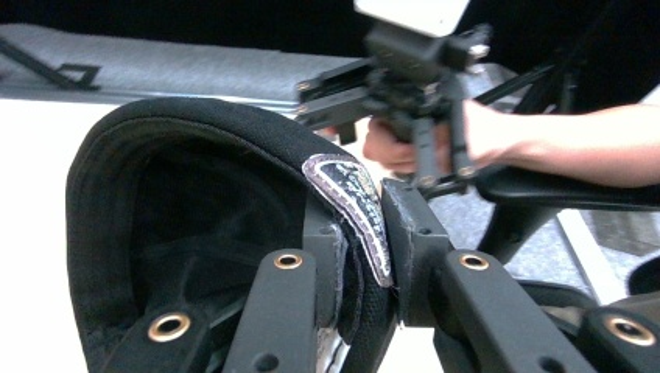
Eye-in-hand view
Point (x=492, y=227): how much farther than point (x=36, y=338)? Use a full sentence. Taking point (x=36, y=338) as the reference, point (x=492, y=227) is farther away by 10 inches.
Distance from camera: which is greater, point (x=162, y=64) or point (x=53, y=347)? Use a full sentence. Comparing how far point (x=162, y=64) and point (x=53, y=347) are from the camera, the farther is point (x=162, y=64).
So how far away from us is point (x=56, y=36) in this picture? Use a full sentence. The camera is separated from point (x=56, y=36) by 47 inches.
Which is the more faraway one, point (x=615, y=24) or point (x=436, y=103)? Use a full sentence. Depth comparison of point (x=615, y=24) and point (x=436, y=103): the farther is point (x=615, y=24).
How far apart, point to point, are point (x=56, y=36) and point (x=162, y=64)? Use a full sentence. As the crow flies, point (x=56, y=36) to point (x=162, y=64) is 15 inches.
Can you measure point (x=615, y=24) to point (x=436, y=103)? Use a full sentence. Measured in 3D, the distance from point (x=615, y=24) to point (x=436, y=103) is 44 inches.
